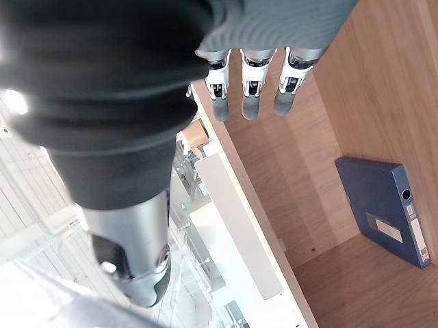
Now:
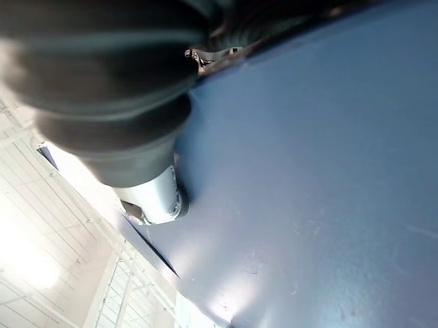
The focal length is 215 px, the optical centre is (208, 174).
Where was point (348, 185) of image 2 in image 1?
out of view
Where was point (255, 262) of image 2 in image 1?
out of view
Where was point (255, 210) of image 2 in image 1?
out of view
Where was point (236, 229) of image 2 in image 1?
out of view
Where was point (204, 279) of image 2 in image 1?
out of view
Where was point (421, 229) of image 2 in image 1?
out of view
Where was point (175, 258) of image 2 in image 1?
out of view
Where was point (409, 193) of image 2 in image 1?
out of view
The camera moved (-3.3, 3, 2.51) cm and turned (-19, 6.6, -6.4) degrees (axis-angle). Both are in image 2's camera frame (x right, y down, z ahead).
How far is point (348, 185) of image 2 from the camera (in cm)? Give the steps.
Same point in image 1: out of view, so can't triangulate
Estimated depth: about 6.5 cm
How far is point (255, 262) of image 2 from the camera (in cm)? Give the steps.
Same point in image 1: out of view, so can't triangulate
Estimated depth: about 12.5 cm
